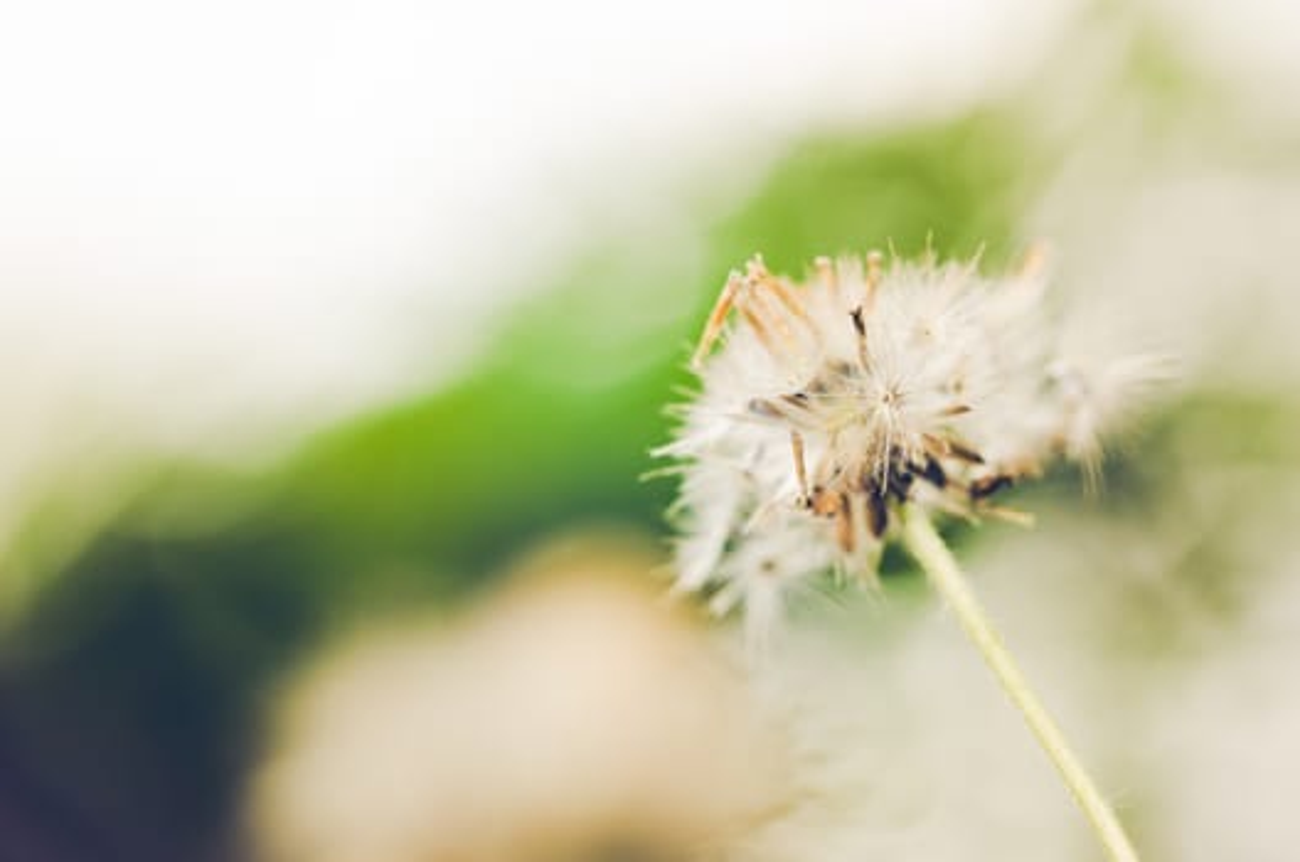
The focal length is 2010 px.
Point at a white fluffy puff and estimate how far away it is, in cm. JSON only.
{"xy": [870, 414], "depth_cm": 9.4}
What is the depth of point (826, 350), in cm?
9.6
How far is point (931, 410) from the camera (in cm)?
9.6
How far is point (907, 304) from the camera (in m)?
0.099
